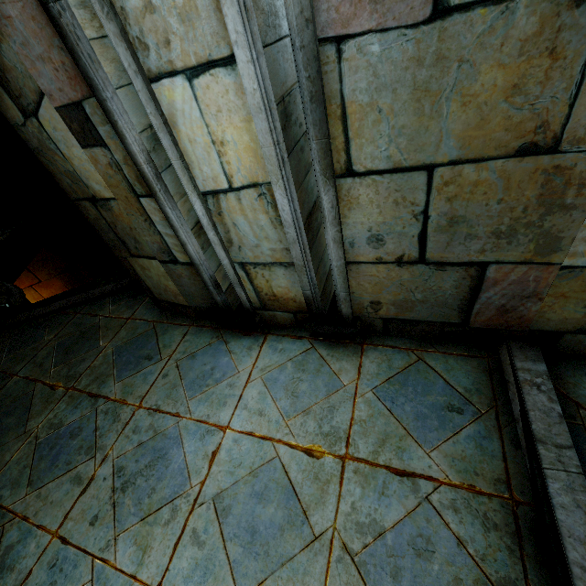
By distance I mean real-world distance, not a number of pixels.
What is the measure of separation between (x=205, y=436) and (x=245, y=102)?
2314mm

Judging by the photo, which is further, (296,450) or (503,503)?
(296,450)

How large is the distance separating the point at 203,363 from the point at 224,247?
1200 mm

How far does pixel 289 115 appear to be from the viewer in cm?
170

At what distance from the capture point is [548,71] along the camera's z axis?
116cm

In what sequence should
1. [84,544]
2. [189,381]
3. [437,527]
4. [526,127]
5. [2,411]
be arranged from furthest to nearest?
[2,411]
[189,381]
[84,544]
[437,527]
[526,127]

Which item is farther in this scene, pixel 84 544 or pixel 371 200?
pixel 84 544

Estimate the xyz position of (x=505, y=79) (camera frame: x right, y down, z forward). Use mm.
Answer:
(875, -879, 1204)

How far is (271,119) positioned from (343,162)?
0.45 metres

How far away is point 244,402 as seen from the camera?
8.03ft

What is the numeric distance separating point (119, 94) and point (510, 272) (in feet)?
8.51

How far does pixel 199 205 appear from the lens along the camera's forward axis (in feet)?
6.82

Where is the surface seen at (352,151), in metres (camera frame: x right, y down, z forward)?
(0.32, -0.76, 1.57)

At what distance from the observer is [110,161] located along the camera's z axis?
2.08m

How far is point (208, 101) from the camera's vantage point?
1599 millimetres

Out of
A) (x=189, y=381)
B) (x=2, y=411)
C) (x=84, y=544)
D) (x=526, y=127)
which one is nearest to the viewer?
(x=526, y=127)

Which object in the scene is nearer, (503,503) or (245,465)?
(503,503)

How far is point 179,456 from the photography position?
2244mm

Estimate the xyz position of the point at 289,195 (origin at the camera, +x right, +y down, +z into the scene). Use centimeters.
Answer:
(-2, -61, 184)

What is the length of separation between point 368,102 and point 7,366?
4630mm

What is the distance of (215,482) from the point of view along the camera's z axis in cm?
206

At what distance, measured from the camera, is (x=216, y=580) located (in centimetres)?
168

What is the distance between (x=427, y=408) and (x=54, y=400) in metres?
3.45
